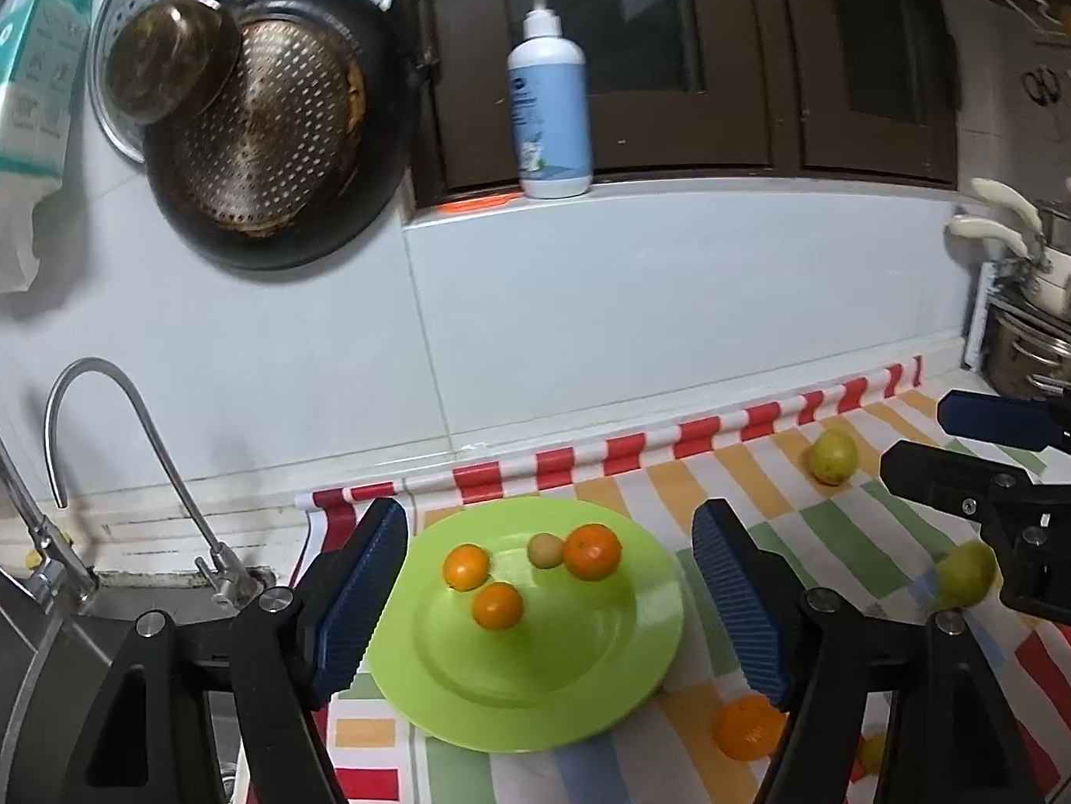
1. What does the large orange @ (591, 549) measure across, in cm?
To fit around the large orange @ (591, 549), the fingers should spread 4.1 cm.
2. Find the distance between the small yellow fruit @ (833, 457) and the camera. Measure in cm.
The small yellow fruit @ (833, 457) lies at roughly 36.5 cm from the camera.
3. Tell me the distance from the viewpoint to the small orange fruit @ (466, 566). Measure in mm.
The small orange fruit @ (466, 566) sits 320 mm from the camera.
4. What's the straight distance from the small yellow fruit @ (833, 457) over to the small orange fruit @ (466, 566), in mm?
Straight-line distance, the small yellow fruit @ (833, 457) to the small orange fruit @ (466, 566): 320 mm.
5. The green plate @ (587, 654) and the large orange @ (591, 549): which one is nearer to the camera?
In this photo, of the green plate @ (587, 654) and the large orange @ (591, 549), the one closer to the camera is the green plate.
